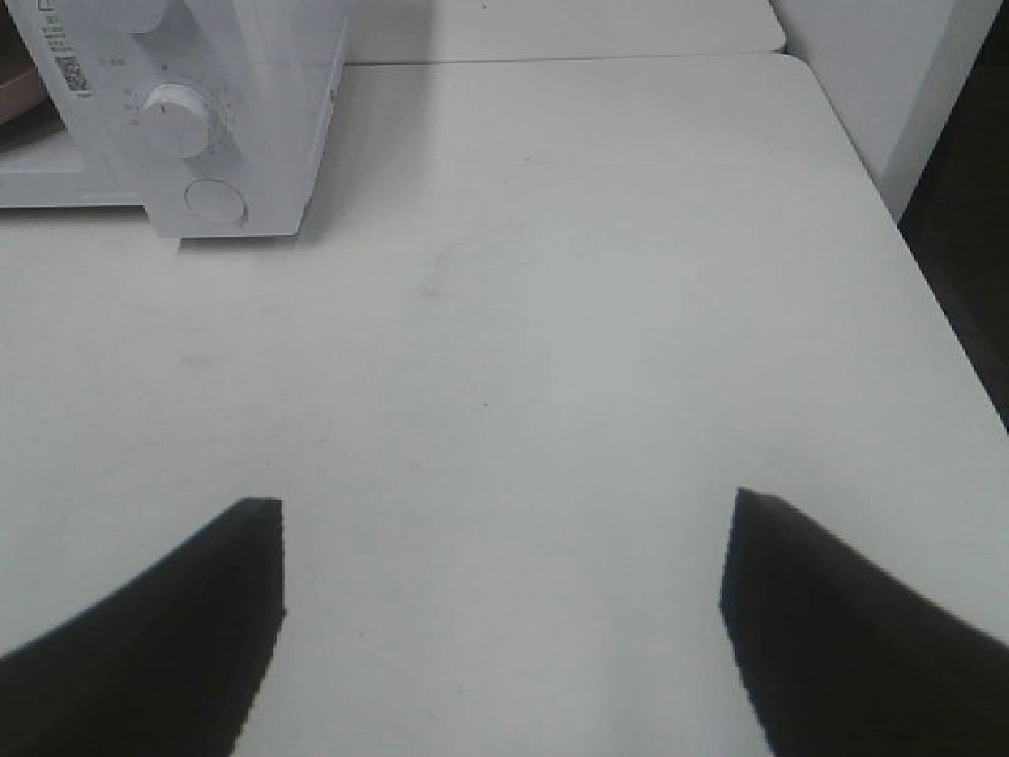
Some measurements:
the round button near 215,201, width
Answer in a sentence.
The width across the round button near 215,201 works out to 0.036 m.
